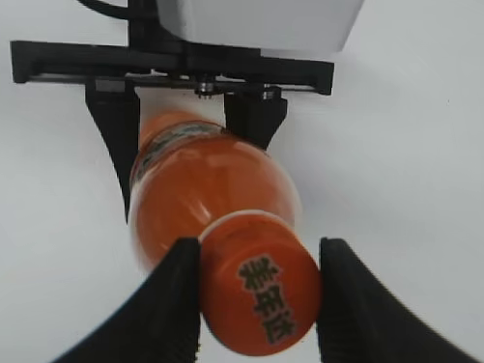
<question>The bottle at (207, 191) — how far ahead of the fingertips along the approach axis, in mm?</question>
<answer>27</answer>
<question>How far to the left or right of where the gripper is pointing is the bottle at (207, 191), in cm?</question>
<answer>left by 1.6</answer>
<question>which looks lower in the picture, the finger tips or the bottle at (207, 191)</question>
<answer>the finger tips</answer>
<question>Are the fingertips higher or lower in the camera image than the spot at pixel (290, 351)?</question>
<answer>higher</answer>
